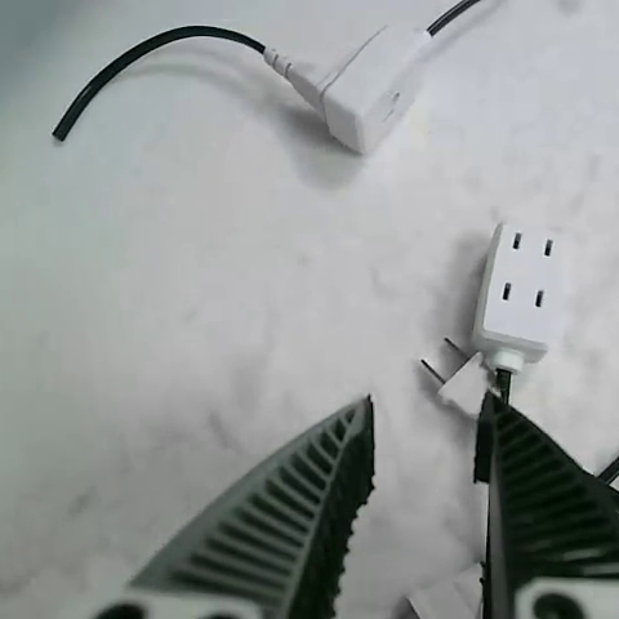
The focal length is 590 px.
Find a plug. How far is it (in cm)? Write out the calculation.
Position in the image: (520, 295)
Edge pixels: (506, 369), (534, 230)
Size in pixels = sqrt((534 - 506)**2 + (369 - 230)**2) = 142 px
True size ~ 5.0 cm
Depth = focal length * true size / size in pixels = 590 * 5.0 / 142 = 20.8 cm
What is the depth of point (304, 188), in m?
0.220
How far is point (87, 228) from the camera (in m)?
0.223
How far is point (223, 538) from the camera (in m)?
0.087
